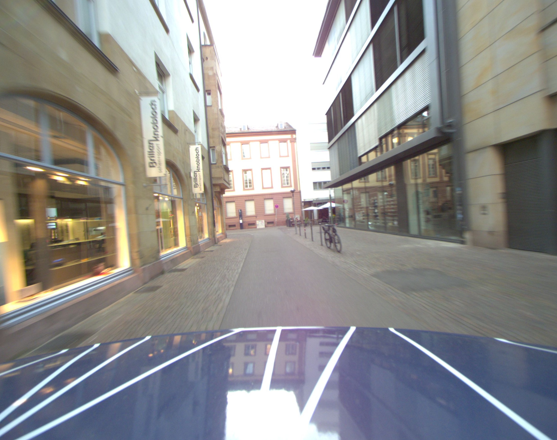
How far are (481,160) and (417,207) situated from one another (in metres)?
3.25

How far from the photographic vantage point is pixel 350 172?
631 inches

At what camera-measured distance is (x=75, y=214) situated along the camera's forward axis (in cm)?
1263

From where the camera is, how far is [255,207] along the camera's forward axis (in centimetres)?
3116

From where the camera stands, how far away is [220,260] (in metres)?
8.82

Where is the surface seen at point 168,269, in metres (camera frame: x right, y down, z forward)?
(-3.51, 1.59, 7.00)

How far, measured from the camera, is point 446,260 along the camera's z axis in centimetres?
651

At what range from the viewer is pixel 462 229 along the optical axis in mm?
7229

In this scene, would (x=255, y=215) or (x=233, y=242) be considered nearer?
(x=233, y=242)

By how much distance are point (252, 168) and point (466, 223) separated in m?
26.8

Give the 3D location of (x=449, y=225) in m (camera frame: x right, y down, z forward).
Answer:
(8.73, 0.26, 11.11)

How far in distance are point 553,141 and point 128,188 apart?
407 inches

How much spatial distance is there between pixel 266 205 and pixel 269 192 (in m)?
1.93

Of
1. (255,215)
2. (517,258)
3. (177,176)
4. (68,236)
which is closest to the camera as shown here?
(517,258)

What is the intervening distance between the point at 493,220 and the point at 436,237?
2642 mm

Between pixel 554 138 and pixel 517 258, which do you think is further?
pixel 517 258

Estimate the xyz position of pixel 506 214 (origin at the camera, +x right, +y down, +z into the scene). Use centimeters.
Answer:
(669, -15, 636)

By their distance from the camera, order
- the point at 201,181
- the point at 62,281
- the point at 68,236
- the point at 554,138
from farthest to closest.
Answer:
the point at 68,236 > the point at 201,181 > the point at 554,138 > the point at 62,281

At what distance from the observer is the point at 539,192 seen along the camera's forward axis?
5.59m

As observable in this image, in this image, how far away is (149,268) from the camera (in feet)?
19.4

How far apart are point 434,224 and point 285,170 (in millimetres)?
23605

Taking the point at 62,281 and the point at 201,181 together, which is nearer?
the point at 62,281

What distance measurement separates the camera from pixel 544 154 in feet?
17.4
